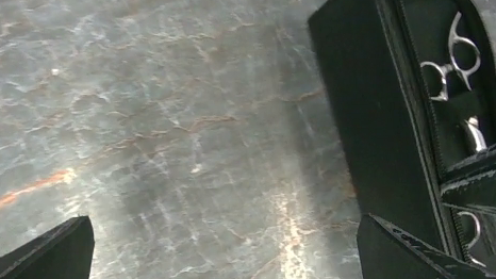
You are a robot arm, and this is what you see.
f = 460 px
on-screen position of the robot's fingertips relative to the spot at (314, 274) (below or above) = above
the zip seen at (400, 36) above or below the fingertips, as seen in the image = above
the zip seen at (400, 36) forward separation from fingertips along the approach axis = 99 mm
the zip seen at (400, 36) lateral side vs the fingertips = right
